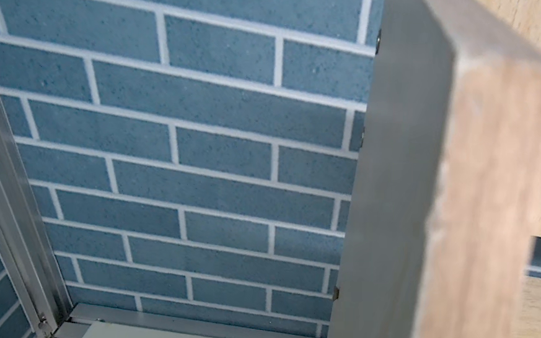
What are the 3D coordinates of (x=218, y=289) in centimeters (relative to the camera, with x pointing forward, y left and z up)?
(48.6, 5.7, -13.1)

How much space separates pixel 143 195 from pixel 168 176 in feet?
0.12

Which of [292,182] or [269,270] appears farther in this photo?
[269,270]

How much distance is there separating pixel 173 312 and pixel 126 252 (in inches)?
3.45

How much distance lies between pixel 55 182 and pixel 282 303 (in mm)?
251

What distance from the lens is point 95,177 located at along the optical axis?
454 mm

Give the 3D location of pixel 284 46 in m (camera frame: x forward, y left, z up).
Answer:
(0.353, -0.015, 0.087)

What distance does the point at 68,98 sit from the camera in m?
0.42

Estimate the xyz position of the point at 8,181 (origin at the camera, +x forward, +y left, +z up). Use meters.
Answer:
(0.453, 0.233, -0.017)

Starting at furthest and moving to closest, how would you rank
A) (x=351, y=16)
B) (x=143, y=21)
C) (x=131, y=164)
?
(x=131, y=164), (x=143, y=21), (x=351, y=16)

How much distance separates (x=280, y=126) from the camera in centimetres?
38.2

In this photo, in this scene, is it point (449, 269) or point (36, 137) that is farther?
point (36, 137)

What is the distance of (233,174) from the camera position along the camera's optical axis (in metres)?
0.42

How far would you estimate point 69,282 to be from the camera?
1.738ft

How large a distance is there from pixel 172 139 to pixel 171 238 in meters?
0.11

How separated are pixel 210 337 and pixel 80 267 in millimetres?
163

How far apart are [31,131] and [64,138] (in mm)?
29

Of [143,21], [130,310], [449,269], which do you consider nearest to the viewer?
[449,269]

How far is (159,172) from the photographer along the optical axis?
1.421 ft

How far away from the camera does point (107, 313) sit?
20.47 inches

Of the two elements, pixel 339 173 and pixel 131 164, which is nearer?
pixel 339 173

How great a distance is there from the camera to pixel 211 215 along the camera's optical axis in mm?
442

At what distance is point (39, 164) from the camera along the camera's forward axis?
46.1cm
